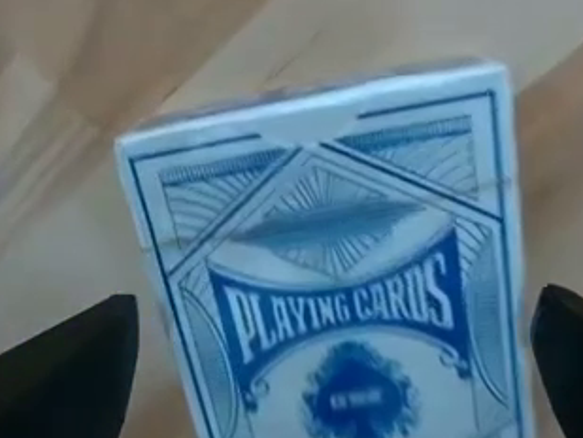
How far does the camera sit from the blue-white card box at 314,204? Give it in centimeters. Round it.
I'd say 10 centimeters.
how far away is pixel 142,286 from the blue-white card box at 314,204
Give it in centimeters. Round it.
approx 5 centimeters
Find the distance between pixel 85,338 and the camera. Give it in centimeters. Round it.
Depth: 9 centimeters.
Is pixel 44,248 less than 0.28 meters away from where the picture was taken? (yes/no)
yes
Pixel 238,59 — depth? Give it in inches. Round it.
4 inches from the camera.
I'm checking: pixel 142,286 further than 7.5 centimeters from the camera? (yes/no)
yes
